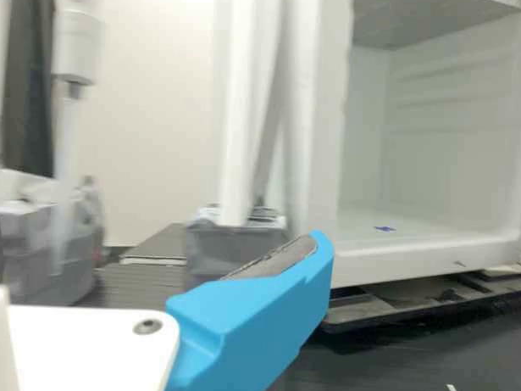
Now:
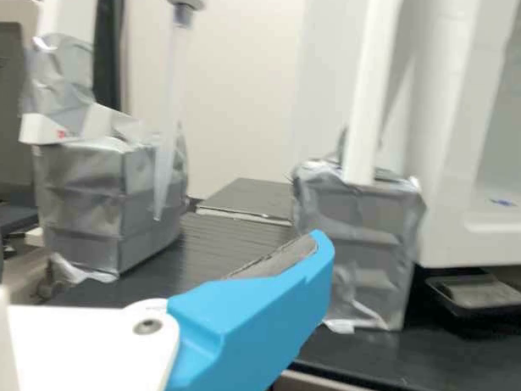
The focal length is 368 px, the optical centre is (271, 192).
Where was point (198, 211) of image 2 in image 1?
[122, 261]
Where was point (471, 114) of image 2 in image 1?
[324, 161]
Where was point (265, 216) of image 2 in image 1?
hidden
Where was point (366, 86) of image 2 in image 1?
[231, 144]
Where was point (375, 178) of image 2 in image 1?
[248, 218]
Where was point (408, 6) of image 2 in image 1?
[274, 74]
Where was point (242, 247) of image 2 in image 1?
[158, 292]
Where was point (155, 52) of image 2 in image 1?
[89, 107]
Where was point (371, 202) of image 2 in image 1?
[245, 240]
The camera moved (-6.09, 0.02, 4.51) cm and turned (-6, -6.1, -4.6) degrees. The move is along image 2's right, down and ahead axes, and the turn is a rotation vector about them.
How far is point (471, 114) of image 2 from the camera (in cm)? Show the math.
In image 1: (324, 161)
Lens distortion: small
Without the rotation = (324, 161) rotated by (6, 6.1, 4.6) degrees = (370, 127)
Parallax in x = 370 - 471 = -101 px
Pixels from centre = 370 - 271 = 99 px
Depth = (focal length * move right - pixels from centre * move ahead) / parallax = (368 * (-6.09) - 99 * 4.51) / (-101) = (-2241.12 - 446.49) / (-101) = -2687.61 / (-101) = 26.6 cm
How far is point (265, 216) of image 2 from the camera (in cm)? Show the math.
In image 1: hidden, so can't triangulate
Depth by eye ~ 54.0 cm
